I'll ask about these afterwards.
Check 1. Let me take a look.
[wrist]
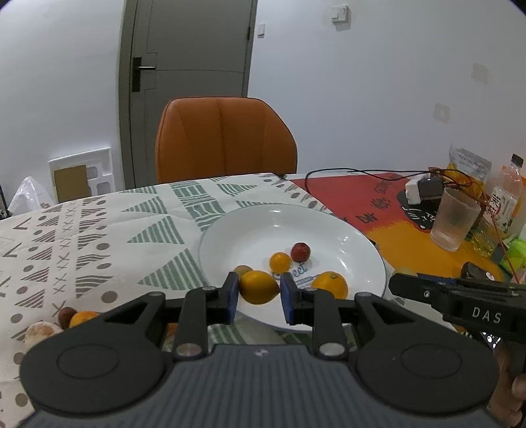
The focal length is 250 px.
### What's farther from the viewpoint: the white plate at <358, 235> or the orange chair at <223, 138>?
The orange chair, it's more distant.

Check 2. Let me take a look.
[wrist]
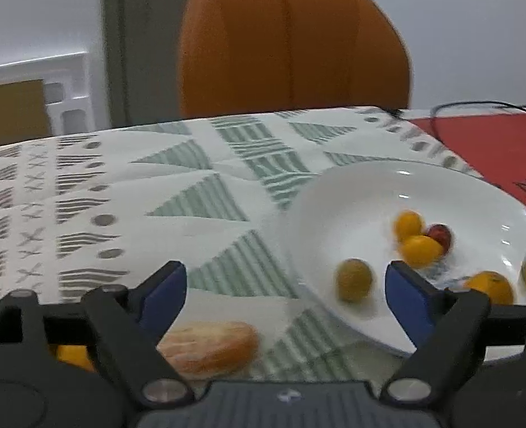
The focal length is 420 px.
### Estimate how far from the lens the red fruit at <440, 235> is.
I'd say 0.290 metres.

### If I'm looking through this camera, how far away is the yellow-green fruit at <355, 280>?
I'd say 0.251 metres.

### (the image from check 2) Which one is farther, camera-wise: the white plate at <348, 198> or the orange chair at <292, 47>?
The farther one is the orange chair.

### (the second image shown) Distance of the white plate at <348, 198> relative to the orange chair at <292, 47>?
Looks like 0.527 metres.

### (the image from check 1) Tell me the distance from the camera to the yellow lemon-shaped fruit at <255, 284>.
Around 0.131 metres.

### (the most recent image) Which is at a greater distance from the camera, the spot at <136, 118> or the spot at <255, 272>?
The spot at <136, 118> is further away.

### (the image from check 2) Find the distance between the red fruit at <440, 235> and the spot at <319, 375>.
It's about 0.143 metres.

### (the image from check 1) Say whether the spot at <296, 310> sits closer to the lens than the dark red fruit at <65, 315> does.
yes

